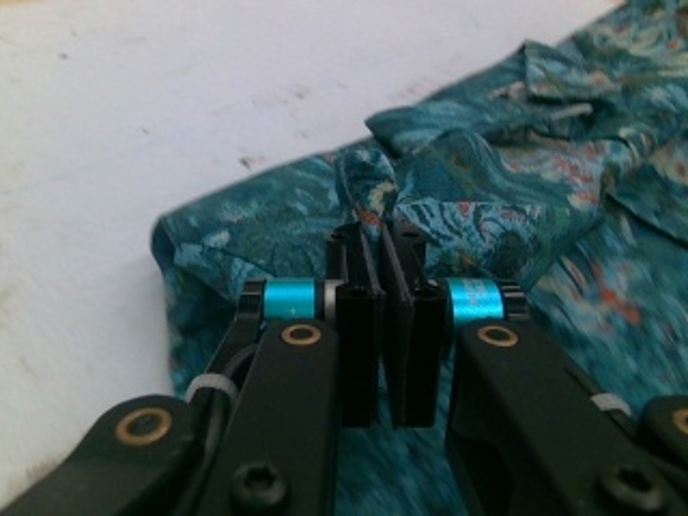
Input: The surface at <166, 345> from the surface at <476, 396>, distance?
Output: 0.121 m
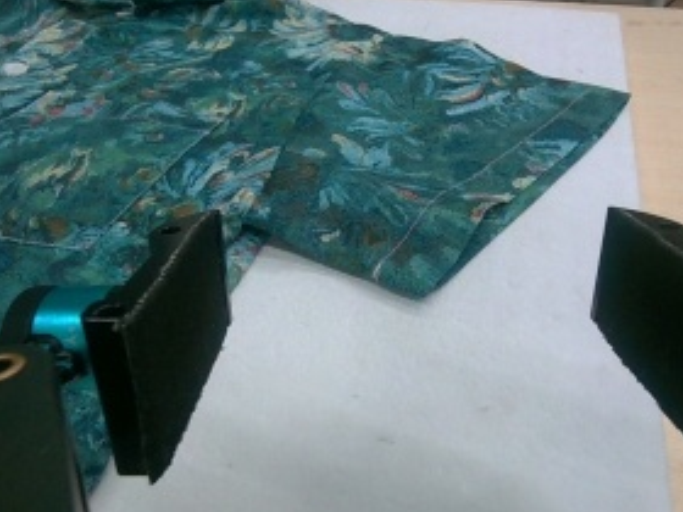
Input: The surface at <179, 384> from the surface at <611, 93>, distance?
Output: 0.266 m
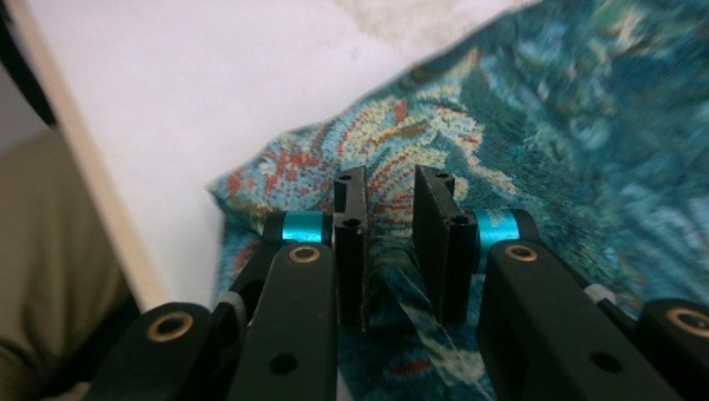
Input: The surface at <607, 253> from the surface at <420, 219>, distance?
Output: 0.066 m
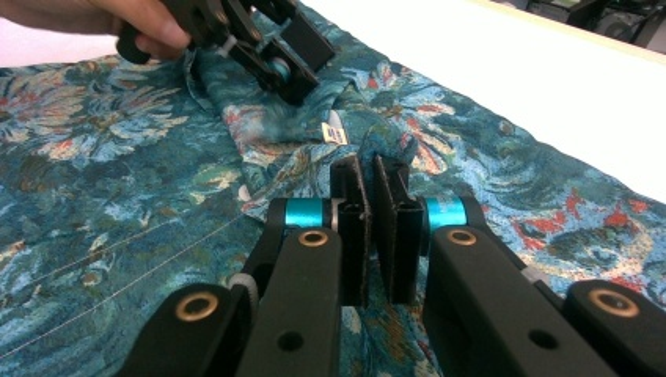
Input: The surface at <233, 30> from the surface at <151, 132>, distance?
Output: 0.091 m
